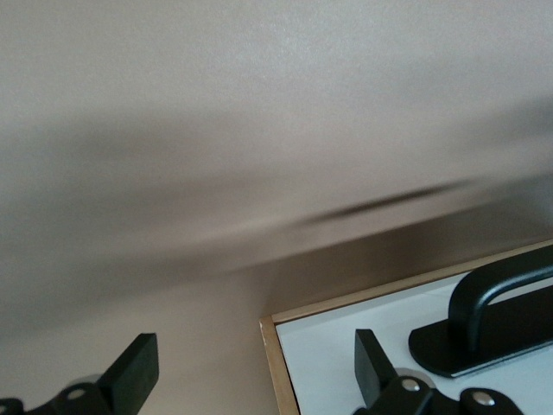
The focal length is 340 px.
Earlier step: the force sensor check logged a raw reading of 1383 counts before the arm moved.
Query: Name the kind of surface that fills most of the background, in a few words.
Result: A smooth, plain greyish-beige surface
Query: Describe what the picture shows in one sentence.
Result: Two black gripper fingers are near a white panel with a wood-coloured edge and a curved black handle, with a smooth, greyish-beige surface filling the rest of the view.
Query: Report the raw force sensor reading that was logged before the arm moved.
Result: The force sensor's raw reading was 1383 counts.
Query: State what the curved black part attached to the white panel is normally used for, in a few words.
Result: Gripping to pull or lift
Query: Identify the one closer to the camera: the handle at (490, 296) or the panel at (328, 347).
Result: The handle
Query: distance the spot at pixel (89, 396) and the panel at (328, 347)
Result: ~0.208 m
